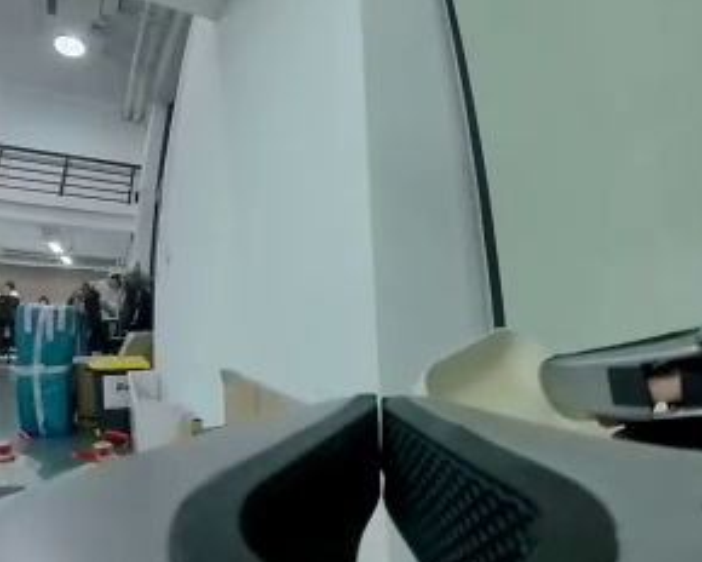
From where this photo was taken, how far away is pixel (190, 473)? 7.3 cm
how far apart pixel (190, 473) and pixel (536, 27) 70.6 cm
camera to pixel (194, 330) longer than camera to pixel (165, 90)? No
